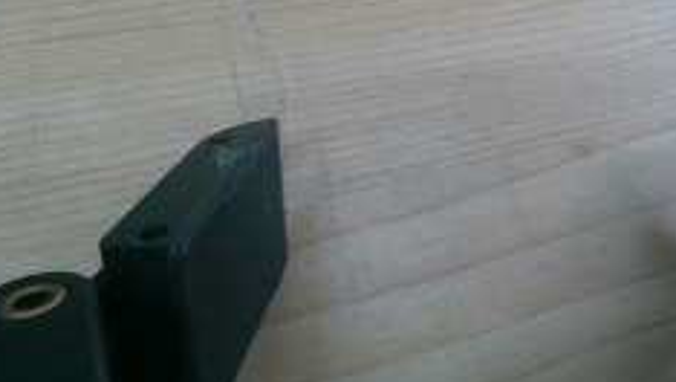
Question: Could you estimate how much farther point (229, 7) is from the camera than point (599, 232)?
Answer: 3.0 cm

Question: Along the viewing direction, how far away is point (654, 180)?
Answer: 10.2 cm

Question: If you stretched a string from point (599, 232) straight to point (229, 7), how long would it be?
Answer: 8.4 cm

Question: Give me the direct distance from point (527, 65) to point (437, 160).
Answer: 2.7 cm

